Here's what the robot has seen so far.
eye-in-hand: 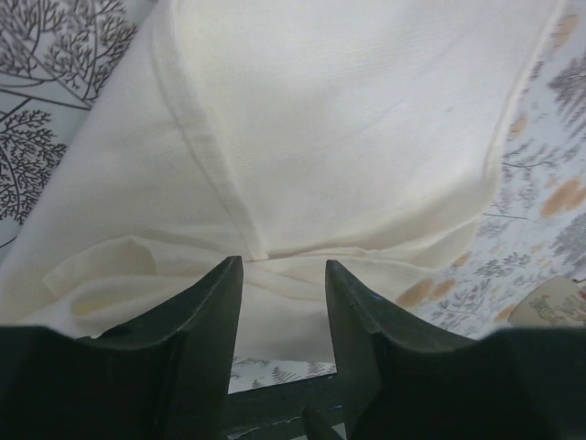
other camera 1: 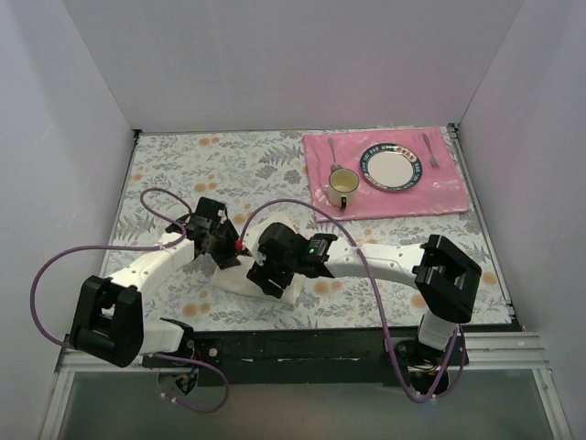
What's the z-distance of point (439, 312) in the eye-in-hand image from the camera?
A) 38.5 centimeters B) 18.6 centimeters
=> A
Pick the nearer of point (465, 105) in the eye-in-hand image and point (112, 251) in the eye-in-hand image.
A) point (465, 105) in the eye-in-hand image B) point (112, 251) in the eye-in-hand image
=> B
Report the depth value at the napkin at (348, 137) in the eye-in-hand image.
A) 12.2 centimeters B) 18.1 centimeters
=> B
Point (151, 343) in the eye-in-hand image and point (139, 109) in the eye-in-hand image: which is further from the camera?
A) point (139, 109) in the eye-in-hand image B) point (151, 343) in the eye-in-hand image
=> A
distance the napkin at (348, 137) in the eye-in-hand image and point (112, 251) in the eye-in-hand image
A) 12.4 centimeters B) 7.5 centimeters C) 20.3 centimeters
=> A
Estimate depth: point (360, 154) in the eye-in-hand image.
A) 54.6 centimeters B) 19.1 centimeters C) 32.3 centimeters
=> B
